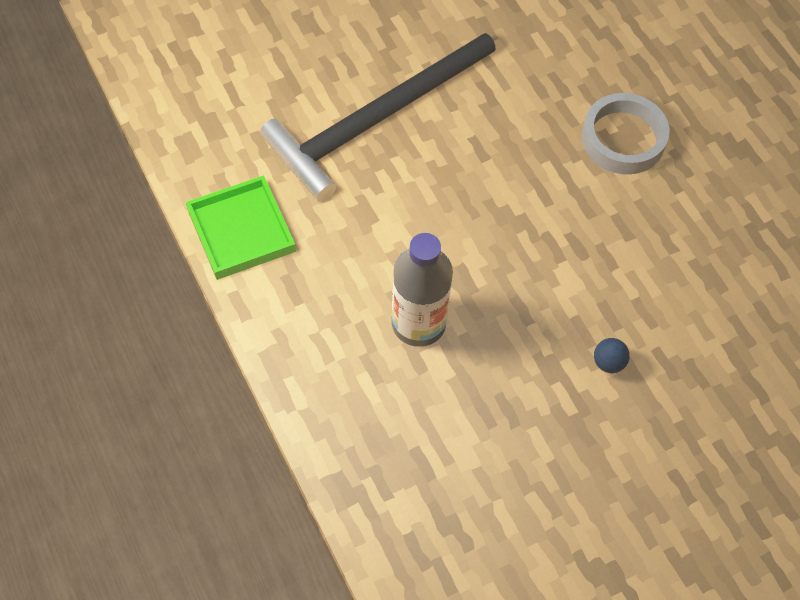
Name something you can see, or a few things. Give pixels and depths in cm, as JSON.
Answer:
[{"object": "hammer", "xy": [366, 117], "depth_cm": 144.6}, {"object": "bottle", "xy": [421, 291], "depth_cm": 123.7}]

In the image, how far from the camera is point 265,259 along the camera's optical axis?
1377 millimetres

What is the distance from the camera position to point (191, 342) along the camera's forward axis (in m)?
2.362

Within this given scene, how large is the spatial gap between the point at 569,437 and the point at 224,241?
16.88 inches

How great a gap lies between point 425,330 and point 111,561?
1.087m

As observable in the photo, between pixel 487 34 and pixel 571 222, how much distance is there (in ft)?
0.852

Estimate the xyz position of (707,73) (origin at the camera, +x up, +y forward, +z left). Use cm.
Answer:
(27.1, 151.7, -36.7)

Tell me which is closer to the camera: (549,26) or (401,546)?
(401,546)

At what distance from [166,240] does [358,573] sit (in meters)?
1.356

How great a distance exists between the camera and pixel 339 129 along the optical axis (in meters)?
1.435

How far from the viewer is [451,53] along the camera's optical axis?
1.494 meters

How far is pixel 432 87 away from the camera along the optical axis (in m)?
1.480

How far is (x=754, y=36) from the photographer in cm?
154.5

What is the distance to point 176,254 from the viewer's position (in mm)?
2447

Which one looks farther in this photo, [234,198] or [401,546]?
[234,198]

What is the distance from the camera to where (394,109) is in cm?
146.2

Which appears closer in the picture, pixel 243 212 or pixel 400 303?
pixel 400 303

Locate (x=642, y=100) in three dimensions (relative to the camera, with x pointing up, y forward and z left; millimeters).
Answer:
(230, 1466, -280)
